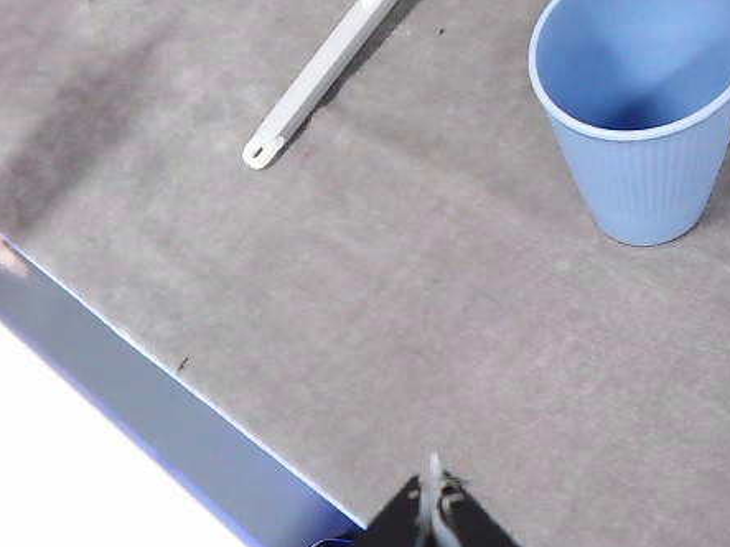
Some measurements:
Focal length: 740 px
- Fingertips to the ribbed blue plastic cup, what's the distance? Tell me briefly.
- About 25 centimeters from the ribbed blue plastic cup.
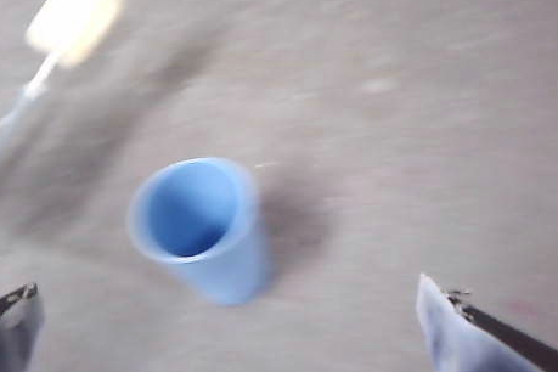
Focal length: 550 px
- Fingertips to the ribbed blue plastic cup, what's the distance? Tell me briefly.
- About 29 centimeters from the ribbed blue plastic cup.
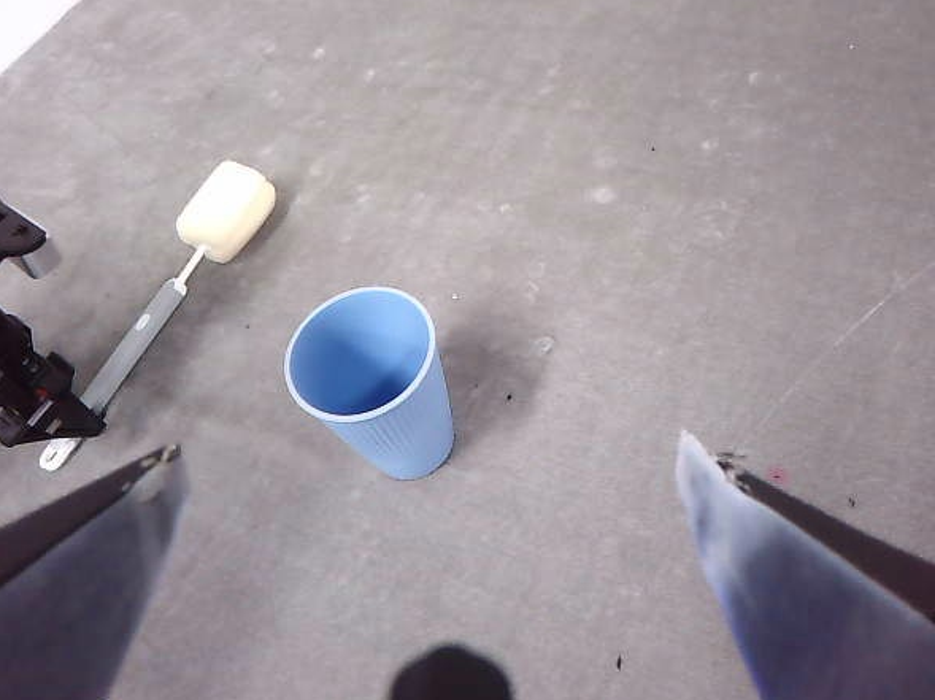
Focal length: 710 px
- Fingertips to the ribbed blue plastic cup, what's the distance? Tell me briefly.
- About 30 centimeters from the ribbed blue plastic cup.
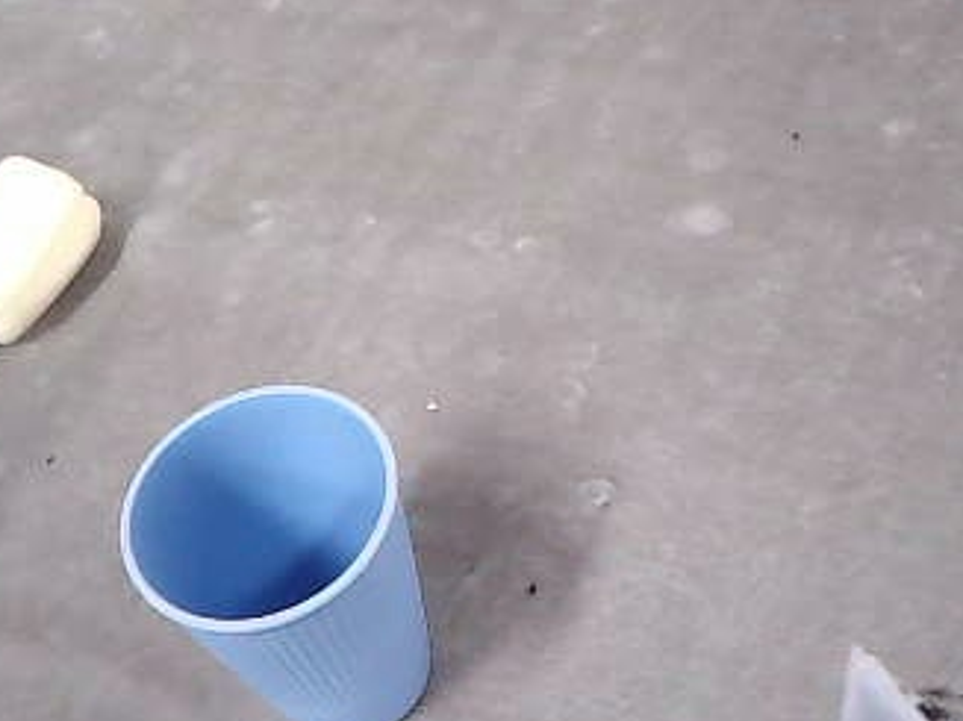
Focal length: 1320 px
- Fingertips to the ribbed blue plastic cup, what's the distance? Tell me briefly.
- About 31 centimeters from the ribbed blue plastic cup.
